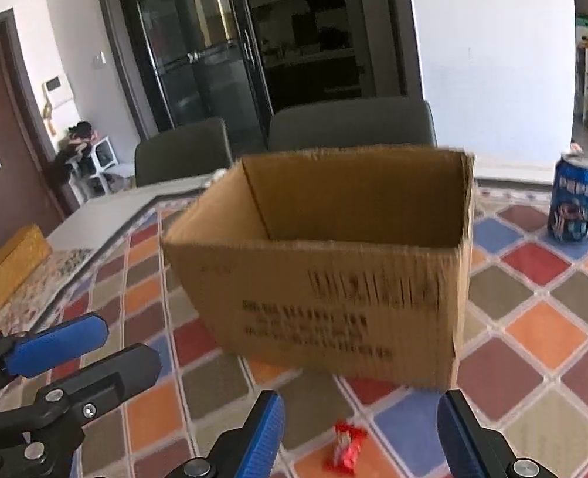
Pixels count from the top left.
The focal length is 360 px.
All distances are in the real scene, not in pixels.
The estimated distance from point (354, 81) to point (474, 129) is two hundred twenty-one centimetres.
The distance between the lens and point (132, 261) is sixty-one centimetres.
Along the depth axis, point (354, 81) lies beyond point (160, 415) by two hundred eighty-six centimetres.
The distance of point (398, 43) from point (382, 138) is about seventy-eight centimetres.
